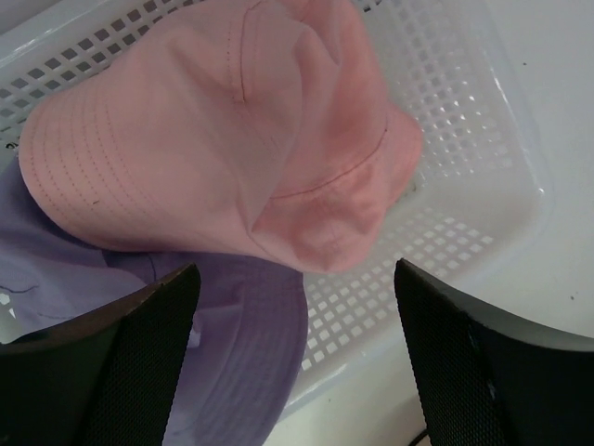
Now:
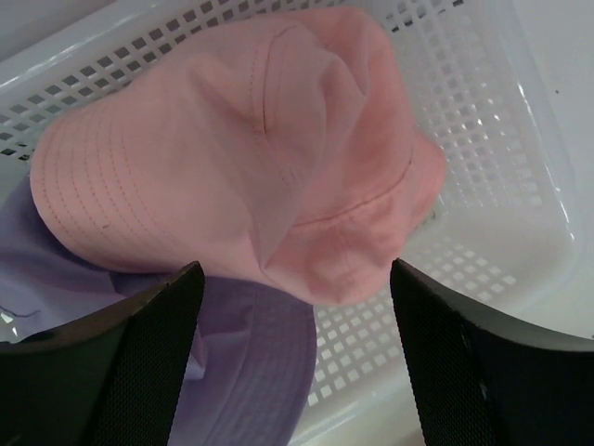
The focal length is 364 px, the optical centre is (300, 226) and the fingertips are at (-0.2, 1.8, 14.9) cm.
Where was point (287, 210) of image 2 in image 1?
[271, 178]
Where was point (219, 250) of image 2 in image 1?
[208, 224]
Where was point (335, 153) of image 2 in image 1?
[314, 125]
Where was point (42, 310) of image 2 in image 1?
[39, 284]
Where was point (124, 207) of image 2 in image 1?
[113, 182]
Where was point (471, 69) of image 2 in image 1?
[446, 53]
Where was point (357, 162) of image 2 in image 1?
[335, 132]
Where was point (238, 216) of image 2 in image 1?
[224, 187]
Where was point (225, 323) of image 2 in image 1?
[219, 298]
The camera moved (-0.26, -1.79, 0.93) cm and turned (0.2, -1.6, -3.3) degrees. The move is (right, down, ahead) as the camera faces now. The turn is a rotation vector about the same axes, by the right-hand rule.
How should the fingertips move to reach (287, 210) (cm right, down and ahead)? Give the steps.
Same point in image 1: (271, 178)
Lens distortion: small
Corrected for the turn = (271, 178) rotated by (-0.2, 1.6, 3.3) degrees = (284, 178)
Shift in y = 178 − 210 = -32 px
Pixels from centre = 178 − 226 = -48 px
Depth = (focal length × move down − pixels from centre × move ahead) ÷ shift = (364 × (-1.79) − (-48) × 0.93) ÷ (-32) = (-651.56 − (-44.64)) ÷ (-32) = -606.92 ÷ (-32) = 19.0 cm
Right of the camera = (x − centre x) × depth ÷ focal length = (287 − 300) × 19.0 ÷ 364 = -0.7 cm
Down from the camera = (y − centre y) × depth ÷ focal length = (210 − 226) × 19.0 ÷ 364 = -0.8 cm
Offset = (right, down, depth) − fingertips = (-0.7, -0.8, 19.0) − (-0.2, 1.8, 14.9) = (-0.5, -2.6, 4.1) cm
Would closing now pinch that exact spot? no
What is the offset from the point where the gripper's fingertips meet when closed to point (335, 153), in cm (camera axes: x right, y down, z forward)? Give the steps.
Same point in image 1: (314, 125)
Lens distortion: small
Corrected for the turn = (314, 125) rotated by (-0.2, 1.6, 3.3) degrees = (330, 127)
Shift in y = 127 − 153 = -26 px
Pixels from centre = 127 − 226 = -99 px
Depth = (focal length × move down − pixels from centre × move ahead) ÷ shift = (364 × (-1.79) − (-99) × 0.93) ÷ (-26) = (-651.56 − (-92.07)) ÷ (-26) = -559.49 ÷ (-26) = 21.5 cm
Right of the camera = (x − centre x) × depth ÷ focal length = (335 − 300) × 21.5 ÷ 364 = 2.1 cm
Down from the camera = (y − centre y) × depth ÷ focal length = (153 − 226) × 21.5 ÷ 364 = -4.3 cm
Offset = (right, down, depth) − fingertips = (2.1, -4.3, 21.5) − (-0.2, 1.8, 14.9) = (2.3, -6.1, 6.6) cm
Would closing now pinch that exact spot? no
